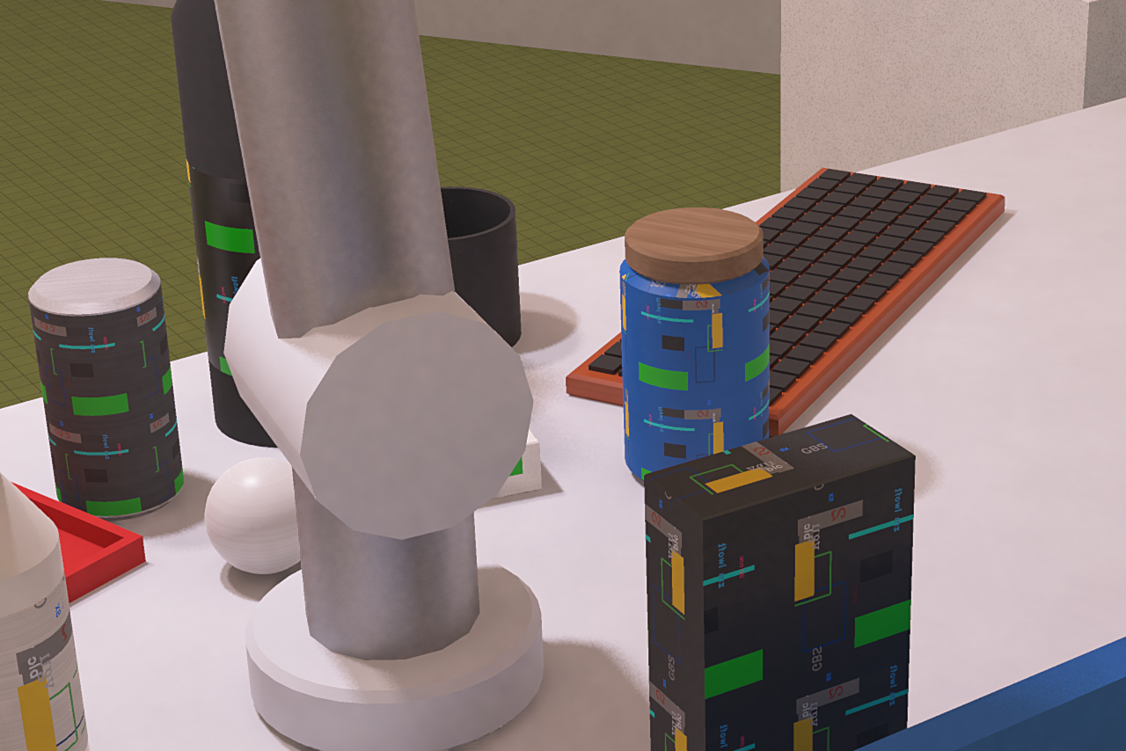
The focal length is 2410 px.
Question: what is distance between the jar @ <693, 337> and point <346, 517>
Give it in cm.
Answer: 27.3 centimetres

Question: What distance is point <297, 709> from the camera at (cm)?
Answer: 103.2 centimetres

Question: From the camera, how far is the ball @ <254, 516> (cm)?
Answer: 114.7 centimetres

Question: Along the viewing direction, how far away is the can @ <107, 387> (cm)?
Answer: 120.0 centimetres

